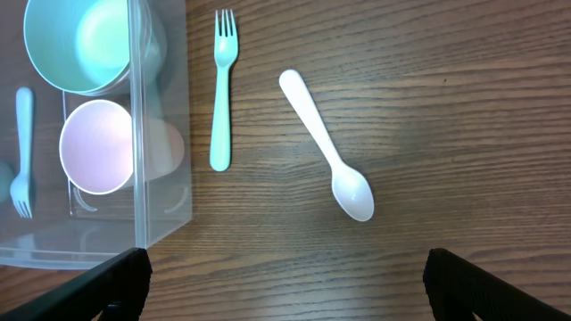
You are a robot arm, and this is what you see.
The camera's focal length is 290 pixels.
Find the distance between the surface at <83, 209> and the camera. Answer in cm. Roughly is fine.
I'd say 34 cm.

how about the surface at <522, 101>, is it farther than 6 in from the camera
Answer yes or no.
Yes.

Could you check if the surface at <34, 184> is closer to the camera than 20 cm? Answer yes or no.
No.

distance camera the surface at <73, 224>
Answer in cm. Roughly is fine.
That's 34 cm.

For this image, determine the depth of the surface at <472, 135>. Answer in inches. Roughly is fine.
Approximately 10 in.

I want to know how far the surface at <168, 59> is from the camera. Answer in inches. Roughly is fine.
It's roughly 12 in from the lens.

